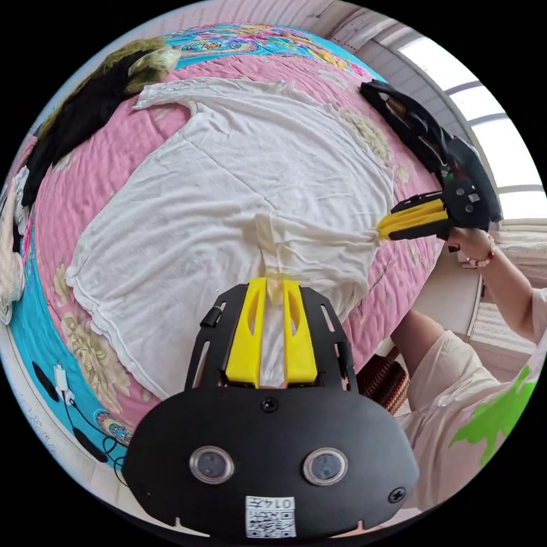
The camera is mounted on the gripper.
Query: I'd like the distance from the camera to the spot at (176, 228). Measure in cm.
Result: 17.2 centimetres
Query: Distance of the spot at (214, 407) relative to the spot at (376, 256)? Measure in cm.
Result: 32.6 centimetres
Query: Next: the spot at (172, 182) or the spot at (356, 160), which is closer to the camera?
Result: the spot at (172, 182)
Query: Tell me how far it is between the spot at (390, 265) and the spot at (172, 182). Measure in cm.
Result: 40.8 centimetres
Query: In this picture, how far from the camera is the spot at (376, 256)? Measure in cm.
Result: 27.0 centimetres
